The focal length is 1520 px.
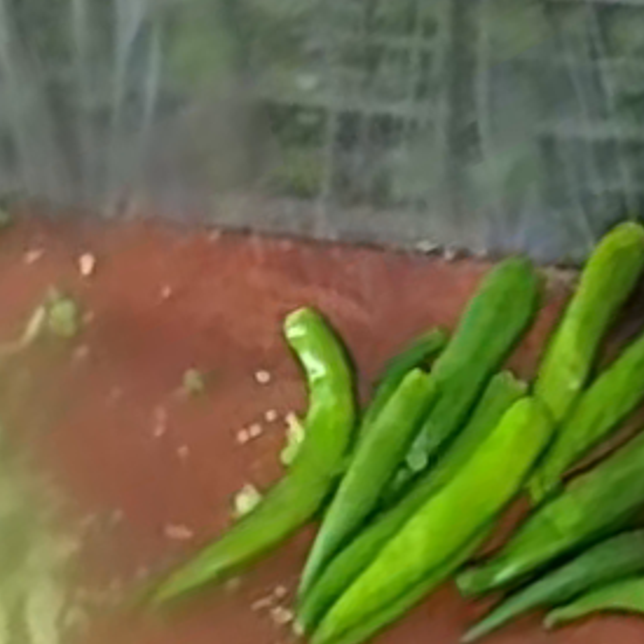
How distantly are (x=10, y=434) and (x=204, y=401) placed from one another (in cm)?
7.8

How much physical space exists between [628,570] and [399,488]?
93mm

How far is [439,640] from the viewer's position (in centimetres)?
56.6

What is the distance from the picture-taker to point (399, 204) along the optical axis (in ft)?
2.135

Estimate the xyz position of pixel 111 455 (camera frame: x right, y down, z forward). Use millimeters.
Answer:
(-83, 53, 608)

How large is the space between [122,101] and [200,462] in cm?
14.5

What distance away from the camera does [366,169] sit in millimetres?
636

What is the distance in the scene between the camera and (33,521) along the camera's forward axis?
589 mm

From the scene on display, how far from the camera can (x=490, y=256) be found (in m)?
0.648

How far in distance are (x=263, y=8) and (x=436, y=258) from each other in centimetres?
14.0

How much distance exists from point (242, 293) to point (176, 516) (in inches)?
4.29

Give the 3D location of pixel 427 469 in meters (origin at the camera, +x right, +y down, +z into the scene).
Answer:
(0.041, 0.057, 0.583)

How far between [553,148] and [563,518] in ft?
0.476

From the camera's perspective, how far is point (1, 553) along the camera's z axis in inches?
22.85

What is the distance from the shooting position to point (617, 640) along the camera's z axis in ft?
1.816

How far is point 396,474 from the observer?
580 mm

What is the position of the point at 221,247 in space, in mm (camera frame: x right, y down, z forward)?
(-44, -33, 674)

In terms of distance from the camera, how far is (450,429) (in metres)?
0.590
